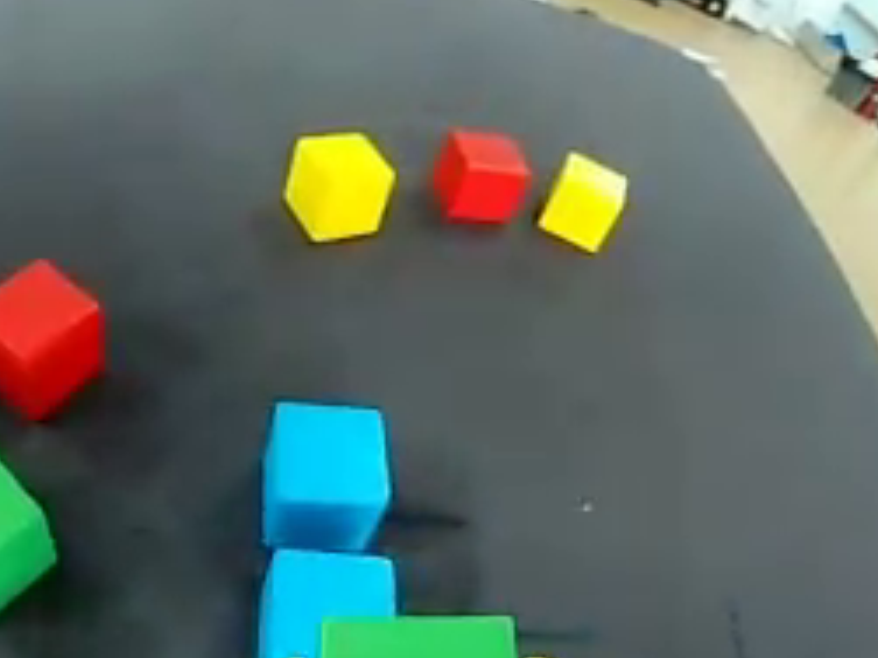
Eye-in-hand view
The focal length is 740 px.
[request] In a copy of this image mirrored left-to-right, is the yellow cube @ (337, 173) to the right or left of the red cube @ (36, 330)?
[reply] left
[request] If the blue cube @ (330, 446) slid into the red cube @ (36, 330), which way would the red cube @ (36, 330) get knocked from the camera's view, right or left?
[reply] left
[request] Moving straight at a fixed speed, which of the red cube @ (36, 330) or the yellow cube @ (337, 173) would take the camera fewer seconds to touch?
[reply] the red cube
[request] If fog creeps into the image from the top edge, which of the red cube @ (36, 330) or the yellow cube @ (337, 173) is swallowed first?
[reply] the yellow cube
